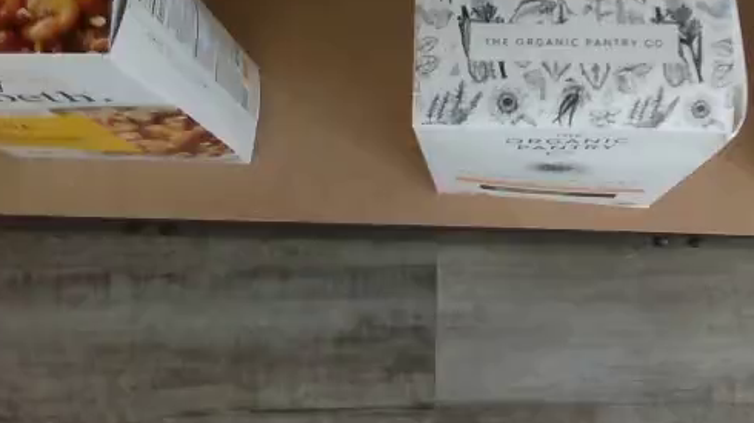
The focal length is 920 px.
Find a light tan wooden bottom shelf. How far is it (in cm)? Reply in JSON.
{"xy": [348, 49], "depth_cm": 53.8}
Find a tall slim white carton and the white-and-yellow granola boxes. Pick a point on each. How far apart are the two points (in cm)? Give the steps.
Tall slim white carton: at (577, 83), depth ≈ 34.3 cm
White-and-yellow granola boxes: at (111, 37), depth ≈ 33.2 cm
Offset in the image plane ≈ 16.8 cm
Depth offset = 34.3 − 33.2 = 1.1 cm
Distance = √(offset in the image plane² + depth offset²) = √(16.8² + 1.1²) = 16.8 cm
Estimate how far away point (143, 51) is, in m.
0.356
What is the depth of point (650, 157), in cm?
38.4
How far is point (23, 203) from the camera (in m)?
0.523
